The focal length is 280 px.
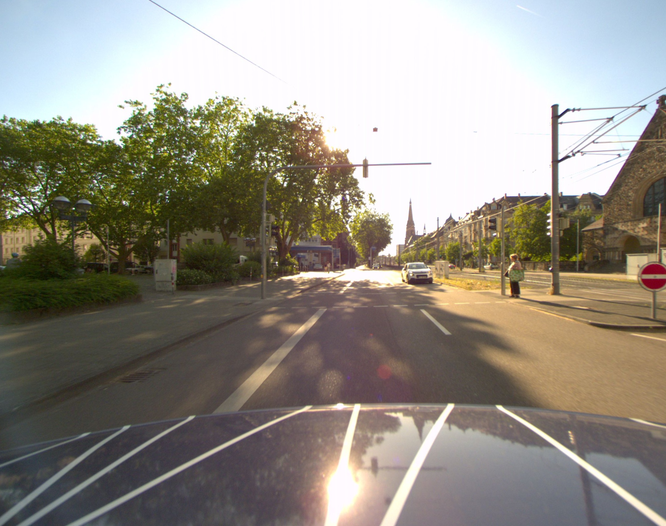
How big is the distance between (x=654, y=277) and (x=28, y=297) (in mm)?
14733

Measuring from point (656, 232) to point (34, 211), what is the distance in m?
80.7

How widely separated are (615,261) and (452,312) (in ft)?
140

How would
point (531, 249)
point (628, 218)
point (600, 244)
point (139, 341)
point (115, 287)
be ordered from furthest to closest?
point (531, 249) → point (600, 244) → point (628, 218) → point (115, 287) → point (139, 341)

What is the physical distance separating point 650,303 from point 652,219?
1327 inches

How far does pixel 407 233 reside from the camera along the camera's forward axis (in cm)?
5069

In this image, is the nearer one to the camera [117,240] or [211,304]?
[211,304]

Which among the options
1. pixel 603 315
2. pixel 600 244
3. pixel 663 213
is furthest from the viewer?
pixel 600 244

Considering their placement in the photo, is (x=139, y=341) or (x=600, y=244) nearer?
(x=139, y=341)

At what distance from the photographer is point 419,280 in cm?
1775

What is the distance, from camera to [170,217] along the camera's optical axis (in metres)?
32.5

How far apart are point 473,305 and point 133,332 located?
31.8 ft

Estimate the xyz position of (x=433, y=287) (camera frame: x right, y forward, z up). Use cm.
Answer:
(632, 1653, -150)

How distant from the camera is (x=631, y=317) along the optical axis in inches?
245

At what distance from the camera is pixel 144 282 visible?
21.1 metres

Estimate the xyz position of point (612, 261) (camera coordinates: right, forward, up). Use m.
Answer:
(38.00, 33.84, 0.19)

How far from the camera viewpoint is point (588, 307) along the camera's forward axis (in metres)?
7.85

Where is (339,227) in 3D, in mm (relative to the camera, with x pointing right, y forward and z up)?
(1196, 37842, 4897)

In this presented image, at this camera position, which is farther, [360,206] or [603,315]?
[360,206]

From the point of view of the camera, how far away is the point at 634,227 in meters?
30.8

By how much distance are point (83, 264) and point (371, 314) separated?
9679mm

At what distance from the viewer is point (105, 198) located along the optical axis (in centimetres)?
3886

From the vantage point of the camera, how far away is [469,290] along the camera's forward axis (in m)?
13.5
